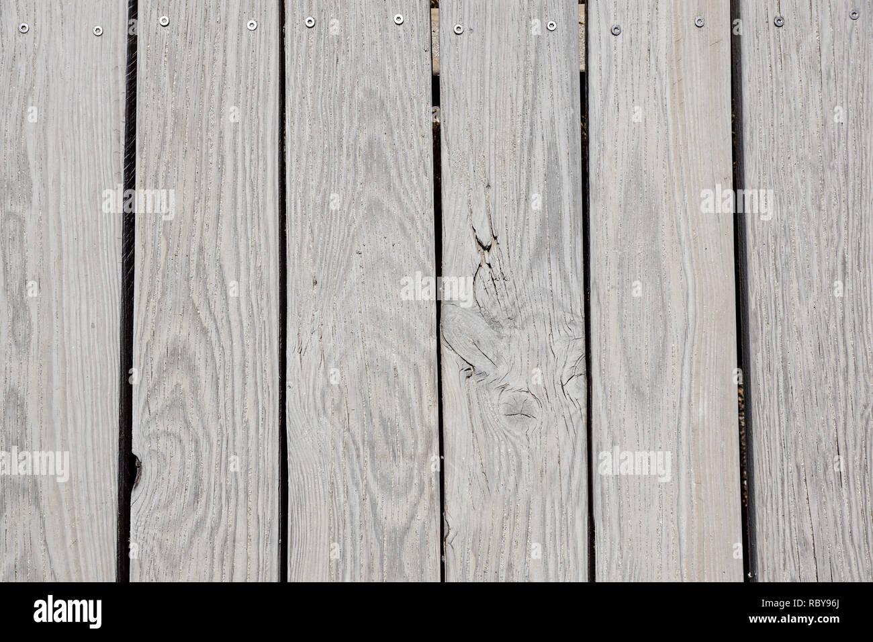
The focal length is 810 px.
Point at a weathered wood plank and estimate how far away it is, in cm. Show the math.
Position in the image: (436, 37)
Edges: (430, 37), (584, 37)
Apparent size = 584 − 430 = 154 px
Actual size ≈ 14.6 cm
Depth = focal length × actual size ÷ apparent size = 810 × 14.6 ÷ 154 = 76.8 cm
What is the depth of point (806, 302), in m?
0.747
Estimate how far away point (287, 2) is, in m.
0.759
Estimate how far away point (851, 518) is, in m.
0.740
